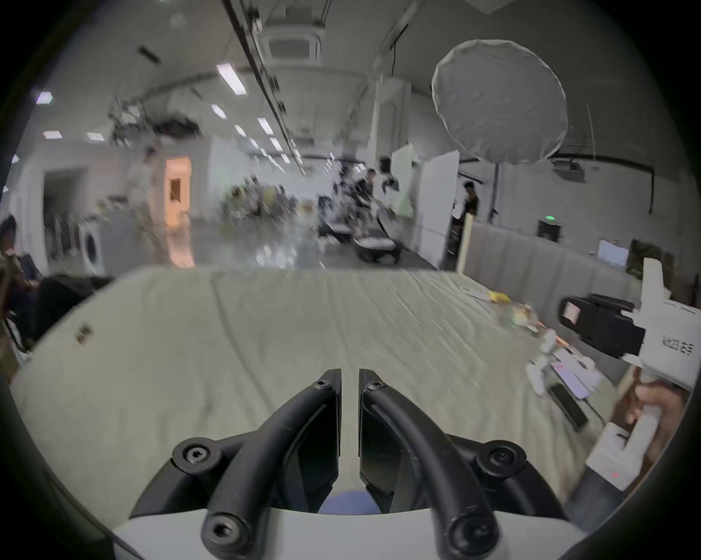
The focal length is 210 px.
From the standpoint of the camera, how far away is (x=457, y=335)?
0.584 meters

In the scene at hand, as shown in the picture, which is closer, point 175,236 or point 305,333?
point 305,333

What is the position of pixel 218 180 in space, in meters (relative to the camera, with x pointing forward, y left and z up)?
(5.435, 4.332, 3.317)

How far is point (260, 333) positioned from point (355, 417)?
33.1 cm

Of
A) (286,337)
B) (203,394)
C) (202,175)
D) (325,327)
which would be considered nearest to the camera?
(203,394)

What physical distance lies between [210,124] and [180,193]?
2.606 metres

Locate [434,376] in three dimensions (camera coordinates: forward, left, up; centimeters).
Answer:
(42.4, -19.3, -22.1)

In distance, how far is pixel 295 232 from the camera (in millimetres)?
5139

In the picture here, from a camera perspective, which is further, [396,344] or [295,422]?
[396,344]

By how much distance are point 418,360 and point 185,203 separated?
24.684 feet

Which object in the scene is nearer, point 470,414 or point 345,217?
point 470,414

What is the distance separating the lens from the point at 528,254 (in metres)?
0.732

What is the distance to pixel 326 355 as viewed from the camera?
18.56 inches

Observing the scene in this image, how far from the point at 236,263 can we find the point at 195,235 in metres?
3.076

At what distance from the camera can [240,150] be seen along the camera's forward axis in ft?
17.650

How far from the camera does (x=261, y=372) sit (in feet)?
1.274

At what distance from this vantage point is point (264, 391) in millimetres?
341

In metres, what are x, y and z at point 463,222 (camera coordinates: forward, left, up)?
(3.704, -2.264, 1.180)

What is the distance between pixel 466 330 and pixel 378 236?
285.0 cm

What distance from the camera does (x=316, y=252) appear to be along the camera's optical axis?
350.2 centimetres

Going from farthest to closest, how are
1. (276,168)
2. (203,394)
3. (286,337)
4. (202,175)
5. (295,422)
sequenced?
(276,168) > (202,175) > (286,337) > (203,394) > (295,422)

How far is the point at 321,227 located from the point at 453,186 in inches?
101.37

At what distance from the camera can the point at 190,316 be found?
0.517 m
